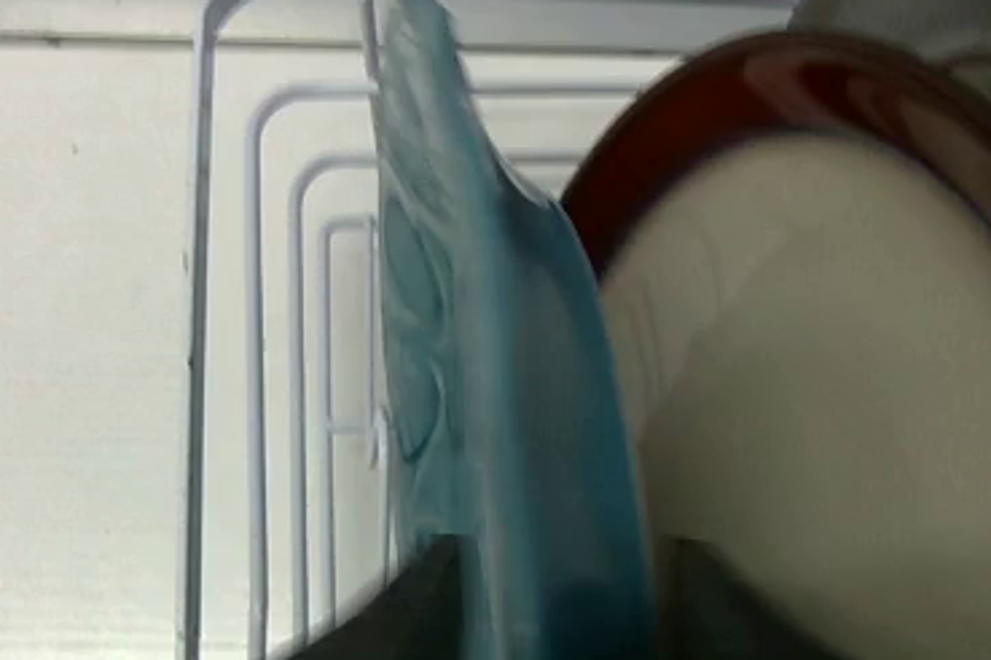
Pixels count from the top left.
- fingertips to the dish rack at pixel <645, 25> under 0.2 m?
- no
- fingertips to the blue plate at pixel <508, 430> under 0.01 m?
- no
